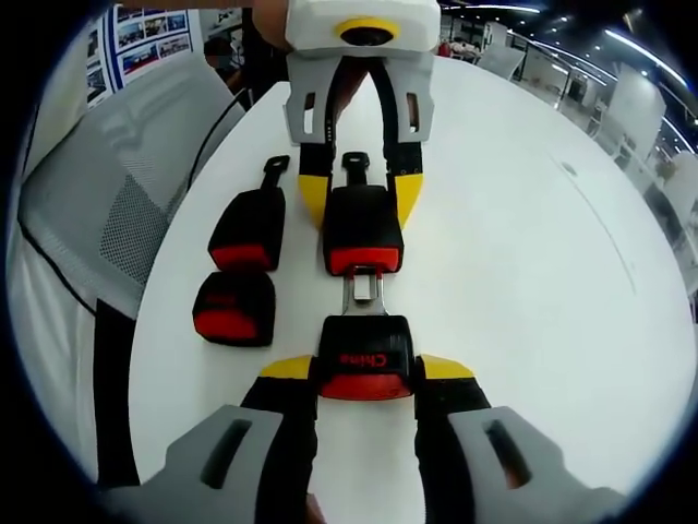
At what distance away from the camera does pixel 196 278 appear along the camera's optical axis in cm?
16.0

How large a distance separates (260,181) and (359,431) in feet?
0.801

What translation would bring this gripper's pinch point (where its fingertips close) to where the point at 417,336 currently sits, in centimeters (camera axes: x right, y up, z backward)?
(3.5, 1.5, -1.0)

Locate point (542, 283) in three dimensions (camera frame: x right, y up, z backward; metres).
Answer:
(0.165, -0.019, -0.154)

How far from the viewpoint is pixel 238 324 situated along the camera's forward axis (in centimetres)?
11.7

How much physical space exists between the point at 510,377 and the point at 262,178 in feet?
0.958

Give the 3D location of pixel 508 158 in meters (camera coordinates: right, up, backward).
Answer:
(0.222, 0.149, -0.256)

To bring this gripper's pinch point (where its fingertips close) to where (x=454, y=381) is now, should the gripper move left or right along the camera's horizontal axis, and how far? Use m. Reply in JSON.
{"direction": "right", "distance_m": 0.036}

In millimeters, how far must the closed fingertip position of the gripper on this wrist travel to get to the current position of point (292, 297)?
65

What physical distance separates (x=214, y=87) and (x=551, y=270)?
22.37 inches

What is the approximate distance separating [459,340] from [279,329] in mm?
116

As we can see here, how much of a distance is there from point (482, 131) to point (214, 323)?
0.425m

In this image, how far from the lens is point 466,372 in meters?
0.081

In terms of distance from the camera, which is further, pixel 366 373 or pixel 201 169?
pixel 201 169

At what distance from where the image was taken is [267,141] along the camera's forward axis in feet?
0.926

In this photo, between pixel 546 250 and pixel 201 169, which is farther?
pixel 201 169

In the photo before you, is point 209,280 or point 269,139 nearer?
point 209,280

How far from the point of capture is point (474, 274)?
0.160 meters

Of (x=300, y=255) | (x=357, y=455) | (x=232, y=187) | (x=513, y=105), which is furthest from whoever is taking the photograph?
(x=513, y=105)

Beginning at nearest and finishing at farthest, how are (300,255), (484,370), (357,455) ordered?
(357,455) → (484,370) → (300,255)

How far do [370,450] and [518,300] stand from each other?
0.149 m

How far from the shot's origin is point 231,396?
11.1cm

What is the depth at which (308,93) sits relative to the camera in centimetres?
11.0

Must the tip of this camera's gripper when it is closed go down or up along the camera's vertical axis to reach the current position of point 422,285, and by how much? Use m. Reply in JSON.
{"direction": "up", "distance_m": 0.045}

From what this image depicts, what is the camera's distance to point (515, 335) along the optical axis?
13.1 centimetres

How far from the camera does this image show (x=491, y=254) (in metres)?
0.170

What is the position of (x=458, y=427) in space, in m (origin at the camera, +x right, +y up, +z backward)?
(0.030, -0.048, -0.049)
